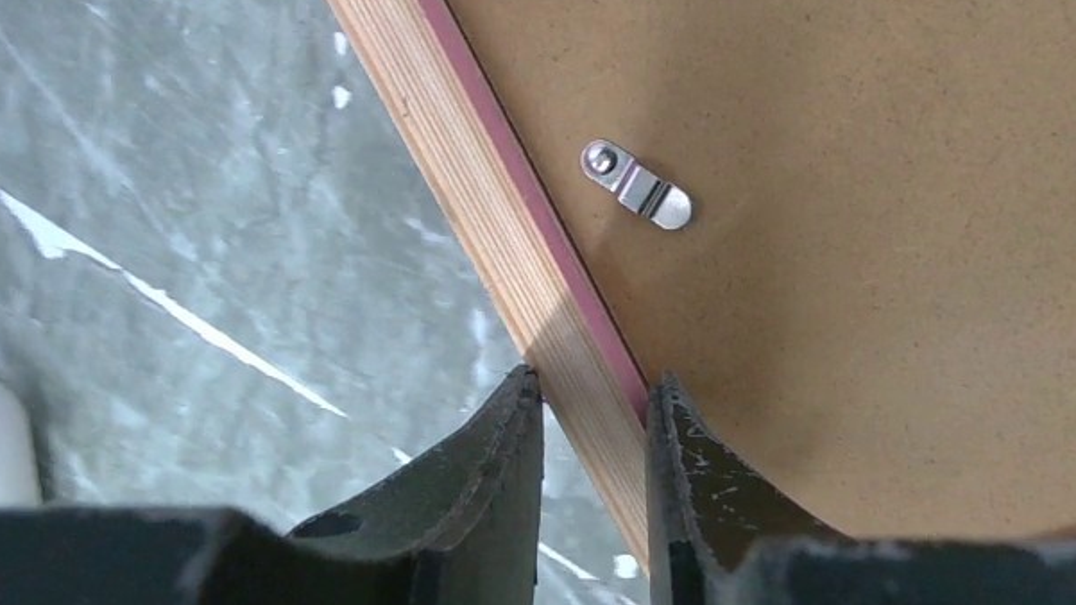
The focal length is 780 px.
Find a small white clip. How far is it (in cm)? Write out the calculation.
Location: (654, 199)
Edge pixels: (584, 150), (687, 221)
Size in pixels = sqrt((687 - 584)^2 + (221 - 150)^2) = 125 px
Physical size: about 2.4 cm
Depth = focal length * physical size / size in pixels = 780 * 2.4 / 125 = 15.0 cm
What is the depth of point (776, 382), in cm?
15.4
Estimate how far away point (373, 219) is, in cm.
16.7
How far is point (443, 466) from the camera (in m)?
0.094
